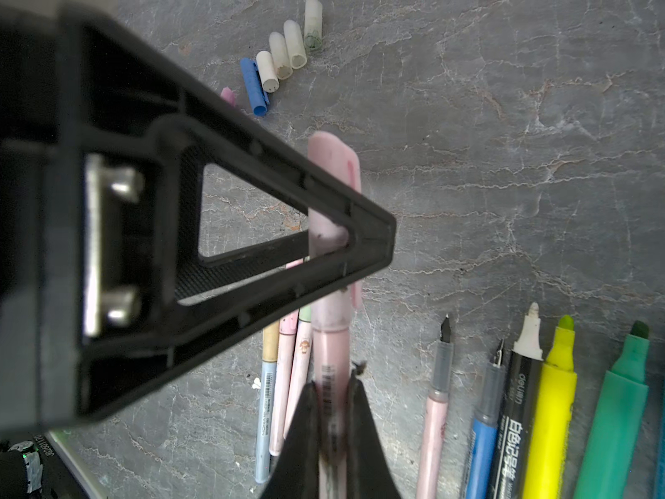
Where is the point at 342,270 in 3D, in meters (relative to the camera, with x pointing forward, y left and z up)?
(0.081, -0.003, -0.005)

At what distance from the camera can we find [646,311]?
144 mm

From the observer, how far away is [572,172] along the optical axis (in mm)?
163

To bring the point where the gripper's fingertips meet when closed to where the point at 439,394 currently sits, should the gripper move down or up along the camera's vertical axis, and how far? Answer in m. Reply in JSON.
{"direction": "down", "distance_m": 0.032}

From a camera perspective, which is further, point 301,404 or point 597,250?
point 597,250

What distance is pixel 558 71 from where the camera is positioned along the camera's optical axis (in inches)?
6.73

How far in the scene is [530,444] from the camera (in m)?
0.15

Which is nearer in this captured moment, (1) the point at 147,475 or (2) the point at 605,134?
(2) the point at 605,134

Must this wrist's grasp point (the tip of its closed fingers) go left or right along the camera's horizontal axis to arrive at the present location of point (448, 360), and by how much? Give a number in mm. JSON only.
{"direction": "right", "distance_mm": 70}

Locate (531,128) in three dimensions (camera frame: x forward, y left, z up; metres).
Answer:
(0.173, -0.123, 0.070)

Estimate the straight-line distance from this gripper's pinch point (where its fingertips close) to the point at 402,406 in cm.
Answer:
10.9

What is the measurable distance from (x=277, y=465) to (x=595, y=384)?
0.17 meters

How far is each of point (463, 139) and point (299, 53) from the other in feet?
0.50

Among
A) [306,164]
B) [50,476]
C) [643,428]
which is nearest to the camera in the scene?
[306,164]

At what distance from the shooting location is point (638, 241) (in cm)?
14.8

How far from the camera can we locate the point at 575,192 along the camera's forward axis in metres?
0.16

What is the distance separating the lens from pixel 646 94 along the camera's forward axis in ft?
0.50

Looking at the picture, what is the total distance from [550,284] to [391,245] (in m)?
0.13

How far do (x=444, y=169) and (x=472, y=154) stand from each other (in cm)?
1.9

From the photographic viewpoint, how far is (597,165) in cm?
15.9

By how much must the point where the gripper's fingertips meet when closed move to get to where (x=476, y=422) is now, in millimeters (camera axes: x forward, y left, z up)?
(63, -81, -42)

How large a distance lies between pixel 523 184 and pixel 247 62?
0.25m

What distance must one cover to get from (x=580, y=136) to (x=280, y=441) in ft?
0.87

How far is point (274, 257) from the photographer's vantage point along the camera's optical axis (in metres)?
0.12

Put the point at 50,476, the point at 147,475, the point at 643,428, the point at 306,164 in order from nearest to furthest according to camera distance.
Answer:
the point at 306,164
the point at 643,428
the point at 147,475
the point at 50,476

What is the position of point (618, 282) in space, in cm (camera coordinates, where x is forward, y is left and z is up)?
(15.0, -15.0, -1.6)

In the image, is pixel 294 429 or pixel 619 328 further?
pixel 619 328
